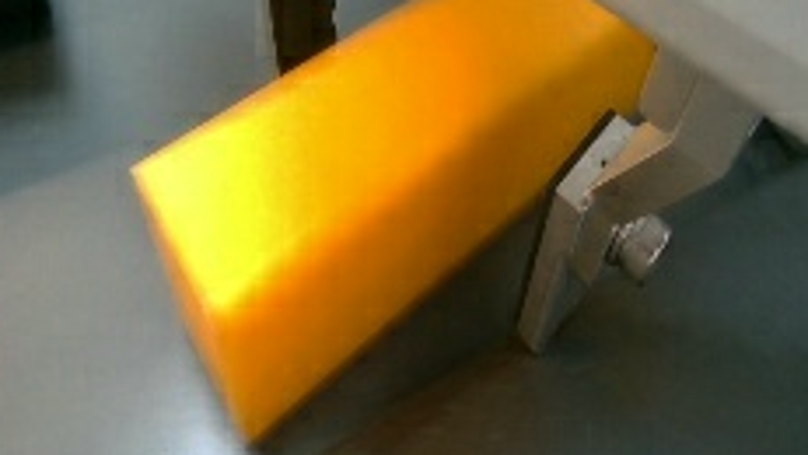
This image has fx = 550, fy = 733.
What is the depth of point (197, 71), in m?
0.178
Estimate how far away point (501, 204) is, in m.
0.149
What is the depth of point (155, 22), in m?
0.185
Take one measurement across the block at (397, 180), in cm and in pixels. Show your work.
Physical size ≈ 5.8 cm
Edge pixels: (301, 70), (464, 258)
Size in the image = sqrt((464 - 301)^2 + (258 - 70)^2) = 249 px
